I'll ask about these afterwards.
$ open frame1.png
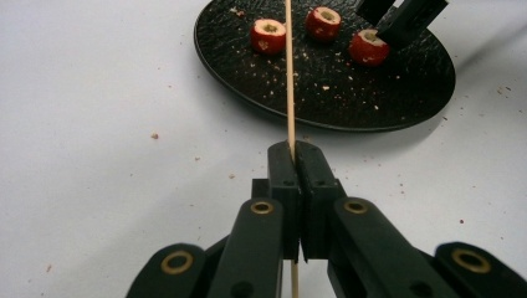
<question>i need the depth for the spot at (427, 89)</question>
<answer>0.198 m.</answer>
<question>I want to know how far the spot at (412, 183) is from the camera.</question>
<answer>0.167 m.</answer>
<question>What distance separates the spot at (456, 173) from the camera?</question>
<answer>0.175 m.</answer>
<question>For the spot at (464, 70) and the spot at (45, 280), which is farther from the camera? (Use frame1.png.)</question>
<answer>The spot at (464, 70).</answer>
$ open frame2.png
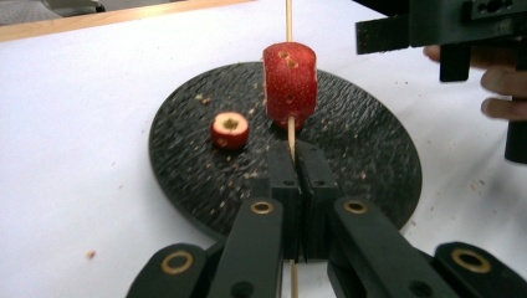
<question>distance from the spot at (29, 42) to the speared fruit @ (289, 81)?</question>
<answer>0.362 m.</answer>
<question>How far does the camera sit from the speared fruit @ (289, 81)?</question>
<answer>0.083 m.</answer>
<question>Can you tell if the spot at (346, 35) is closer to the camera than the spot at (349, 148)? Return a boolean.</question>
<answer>False</answer>
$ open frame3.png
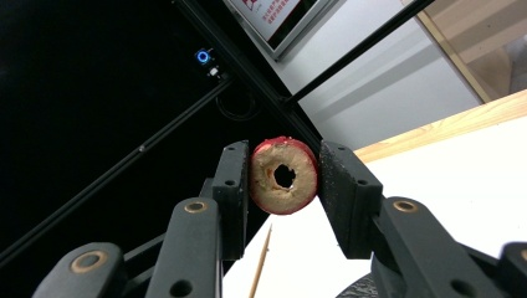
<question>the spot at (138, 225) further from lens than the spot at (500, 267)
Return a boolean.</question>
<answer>True</answer>
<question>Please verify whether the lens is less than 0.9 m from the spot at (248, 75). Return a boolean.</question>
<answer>False</answer>
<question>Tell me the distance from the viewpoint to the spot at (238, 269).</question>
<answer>0.510 m.</answer>
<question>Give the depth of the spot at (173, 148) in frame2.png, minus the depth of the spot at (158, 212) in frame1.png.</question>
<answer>0.053 m.</answer>
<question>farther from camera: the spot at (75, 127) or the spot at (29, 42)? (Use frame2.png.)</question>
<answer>The spot at (29, 42).</answer>
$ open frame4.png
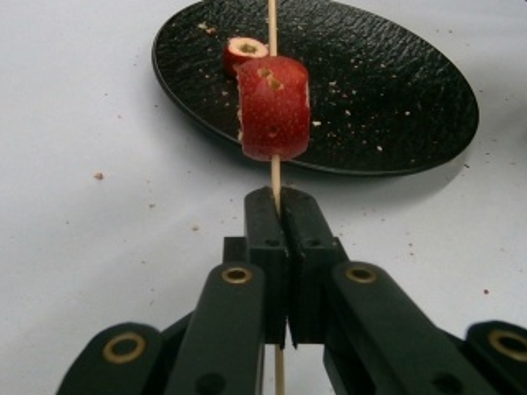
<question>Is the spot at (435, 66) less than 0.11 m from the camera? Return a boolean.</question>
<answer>False</answer>
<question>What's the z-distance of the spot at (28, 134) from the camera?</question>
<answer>0.182 m.</answer>
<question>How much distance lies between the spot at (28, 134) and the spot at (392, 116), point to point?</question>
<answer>0.212 m.</answer>
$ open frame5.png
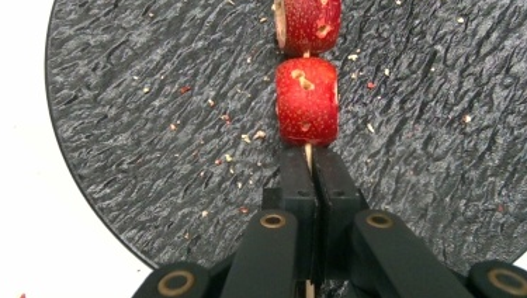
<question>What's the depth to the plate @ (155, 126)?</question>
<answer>0.118 m.</answer>
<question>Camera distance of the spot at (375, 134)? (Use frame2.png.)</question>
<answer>0.234 m.</answer>
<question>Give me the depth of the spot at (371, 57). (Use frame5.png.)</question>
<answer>0.128 m.</answer>
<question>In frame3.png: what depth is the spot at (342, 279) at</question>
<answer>0.288 m.</answer>
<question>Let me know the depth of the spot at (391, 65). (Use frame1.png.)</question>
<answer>0.224 m.</answer>
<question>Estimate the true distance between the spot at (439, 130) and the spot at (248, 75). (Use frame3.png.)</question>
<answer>1.147 m.</answer>
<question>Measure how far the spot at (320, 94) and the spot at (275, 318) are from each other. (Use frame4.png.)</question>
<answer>0.185 m.</answer>
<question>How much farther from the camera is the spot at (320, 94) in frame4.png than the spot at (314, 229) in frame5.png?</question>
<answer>0.155 m.</answer>
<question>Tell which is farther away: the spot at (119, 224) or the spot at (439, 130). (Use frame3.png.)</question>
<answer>The spot at (119, 224).</answer>
